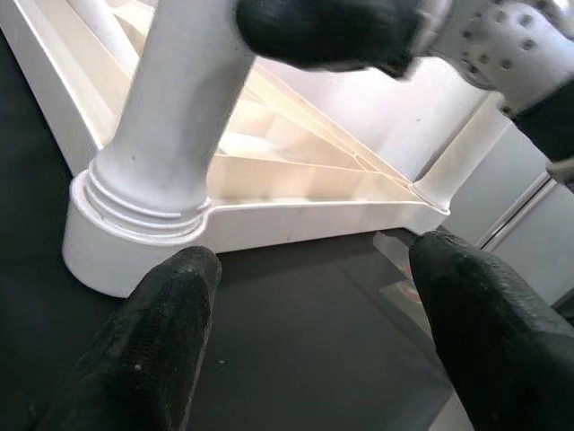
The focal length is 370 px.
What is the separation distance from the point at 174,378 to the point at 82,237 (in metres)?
0.13

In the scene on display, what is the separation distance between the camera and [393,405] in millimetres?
242

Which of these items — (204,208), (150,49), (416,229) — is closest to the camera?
(150,49)

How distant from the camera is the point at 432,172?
1.714 feet

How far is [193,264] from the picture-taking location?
0.09 metres

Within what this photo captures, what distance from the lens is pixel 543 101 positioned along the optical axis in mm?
204

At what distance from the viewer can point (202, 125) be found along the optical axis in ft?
0.52

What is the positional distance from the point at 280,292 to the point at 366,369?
81 mm

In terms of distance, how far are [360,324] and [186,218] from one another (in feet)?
0.58

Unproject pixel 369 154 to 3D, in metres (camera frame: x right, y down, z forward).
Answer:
(0.107, -0.082, 0.497)

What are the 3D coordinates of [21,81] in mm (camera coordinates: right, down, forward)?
(-221, -110, 299)

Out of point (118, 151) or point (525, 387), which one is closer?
point (525, 387)

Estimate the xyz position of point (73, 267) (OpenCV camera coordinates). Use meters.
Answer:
(-0.109, 0.026, 0.184)

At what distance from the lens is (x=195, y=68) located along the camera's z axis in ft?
0.46

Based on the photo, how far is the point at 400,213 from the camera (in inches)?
19.05

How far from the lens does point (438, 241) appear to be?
0.09 metres

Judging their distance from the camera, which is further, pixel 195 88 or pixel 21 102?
pixel 21 102

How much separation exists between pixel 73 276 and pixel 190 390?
144 millimetres

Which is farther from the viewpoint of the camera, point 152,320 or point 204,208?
point 204,208

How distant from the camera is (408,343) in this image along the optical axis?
12.11 inches

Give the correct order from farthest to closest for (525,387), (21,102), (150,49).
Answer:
1. (21,102)
2. (150,49)
3. (525,387)

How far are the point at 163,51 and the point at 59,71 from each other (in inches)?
5.46
